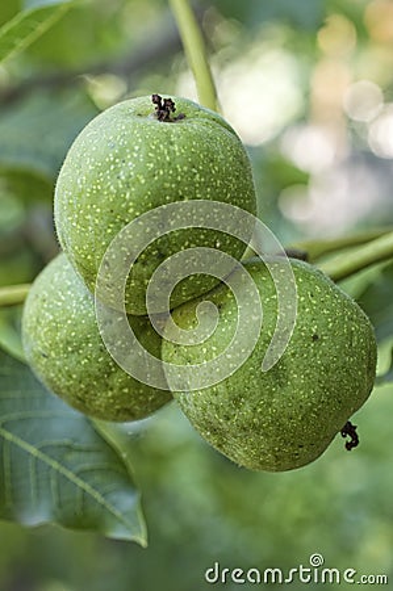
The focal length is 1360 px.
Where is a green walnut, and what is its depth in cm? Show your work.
Pixel: (147, 181)
Opposite edges: (76, 268), (218, 116)
Span in the image = sqrt((218 - 76)^2 + (268 - 116)^2) = 208 px
Physical span ≈ 4.6 cm
Distance = focal length * physical span / span in the image = 1360 * 4.6 / 208 = 30.1 cm
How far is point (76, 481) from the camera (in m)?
0.404
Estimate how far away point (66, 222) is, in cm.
30.5
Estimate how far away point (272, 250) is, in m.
0.326
